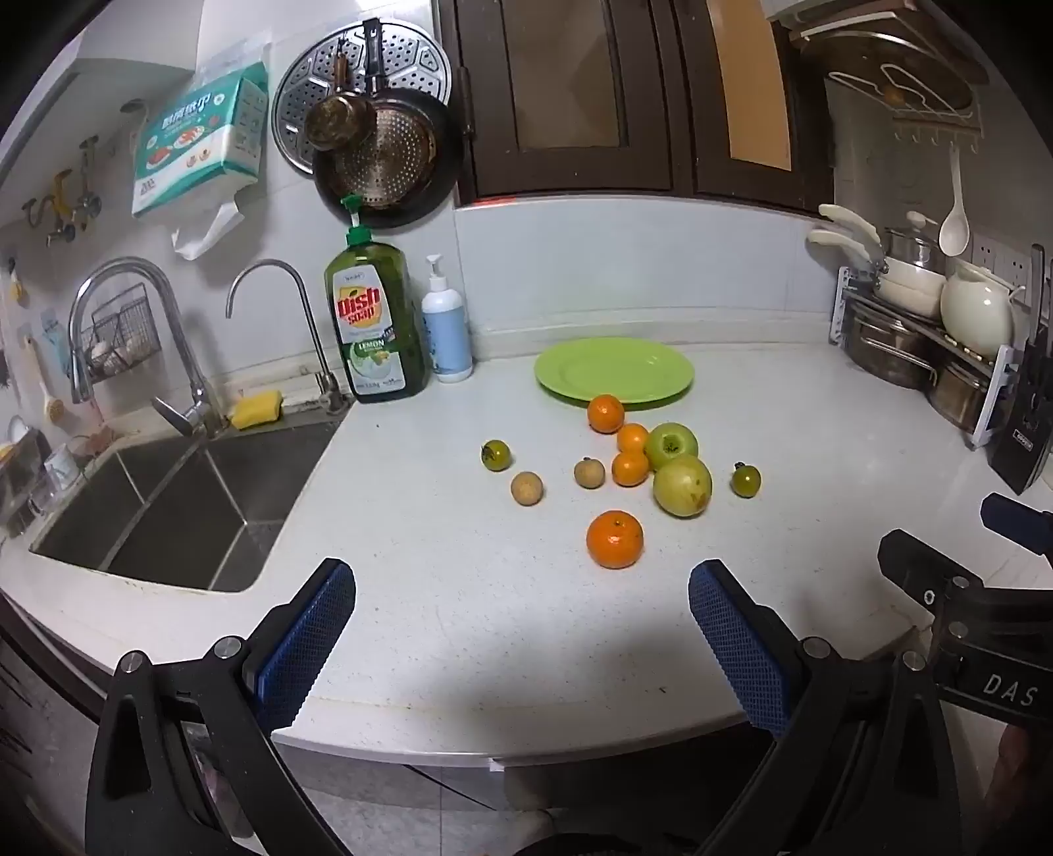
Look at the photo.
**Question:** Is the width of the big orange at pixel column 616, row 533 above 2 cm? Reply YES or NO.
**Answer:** YES

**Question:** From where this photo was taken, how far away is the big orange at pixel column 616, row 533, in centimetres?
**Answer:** 27.2 cm, roughly.

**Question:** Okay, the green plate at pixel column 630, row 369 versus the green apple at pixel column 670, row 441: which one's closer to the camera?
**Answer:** The green apple is the nearer one.

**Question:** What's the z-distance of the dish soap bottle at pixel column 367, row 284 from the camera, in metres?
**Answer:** 0.462 m from the camera.

